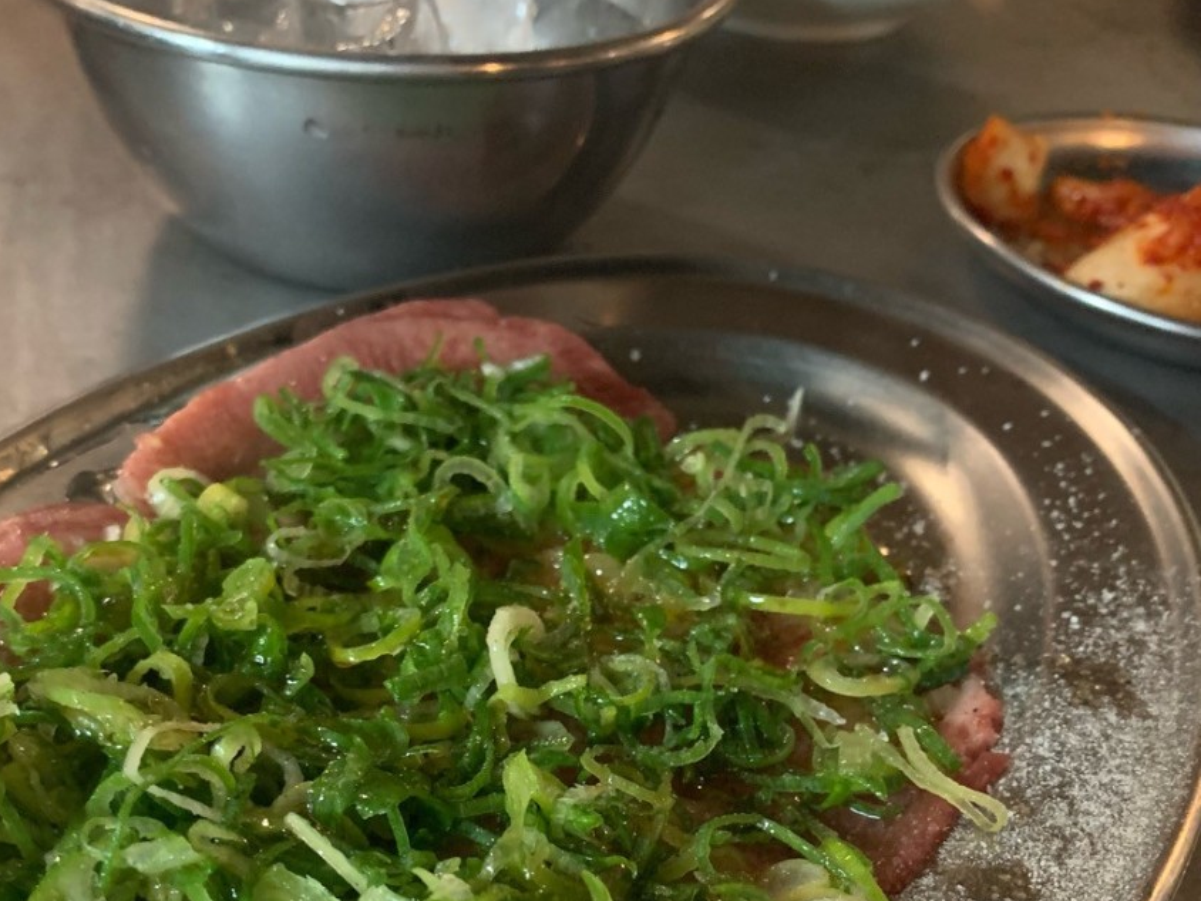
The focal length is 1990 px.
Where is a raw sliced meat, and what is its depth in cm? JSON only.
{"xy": [374, 348], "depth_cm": 32.0}
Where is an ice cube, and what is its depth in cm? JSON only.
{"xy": [373, 24], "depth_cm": 37.3}
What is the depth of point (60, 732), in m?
0.264
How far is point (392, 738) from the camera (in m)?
0.266
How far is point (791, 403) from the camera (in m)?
0.329
